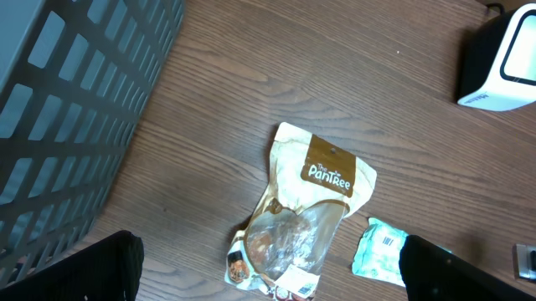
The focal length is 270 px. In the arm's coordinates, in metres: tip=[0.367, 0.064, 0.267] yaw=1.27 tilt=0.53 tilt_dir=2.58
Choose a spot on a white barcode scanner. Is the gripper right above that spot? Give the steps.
White barcode scanner: at (497, 79)
Going straight down, the gripper lands at: (237, 186)
Error right in the picture ≈ 0.334 m
Error up in the picture ≈ 0.145 m
Picture right, in the arm's axes = (cos(yaw), sin(yaw)) = (cos(1.27), sin(1.27)) = (0.296, 0.955)
Picture up, in the arm's axes = (-sin(yaw), cos(yaw)) = (-0.955, 0.296)
Move = error right * picture right + error up * picture up = 0.334 * (0.296, 0.955) + 0.145 * (-0.955, 0.296) = (-0.040, 0.362) m
Goal = tip + move = (0.367, 0.064) + (-0.040, 0.362) = (0.327, 0.426) m
Length of the move = sqrt((-0.040)^2 + 0.362^2) = 0.364 m
Lined up (within 0.02 m)? 0.364 >= 0.02, so no
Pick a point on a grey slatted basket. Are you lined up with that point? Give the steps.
Grey slatted basket: at (85, 49)
Going straight down, the gripper lands at: (237, 186)
Error right in the picture ≈ -0.100 m
Error up in the picture ≈ 0.097 m
Picture right, in the arm's axes = (cos(yaw), sin(yaw)) = (cos(1.27), sin(1.27)) = (0.296, 0.955)
Picture up, in the arm's axes = (-sin(yaw), cos(yaw)) = (-0.955, 0.296)
Move = error right * picture right + error up * picture up = -0.100 * (0.296, 0.955) + 0.097 * (-0.955, 0.296) = (-0.122, -0.067) m
Goal = tip + move = (0.367, 0.064) + (-0.122, -0.067) = (0.245, -0.003) m
Length of the move = sqrt((-0.122)^2 + (-0.067)^2) = 0.139 m
Lined up (within 0.02 m)? 0.139 >= 0.02, so no
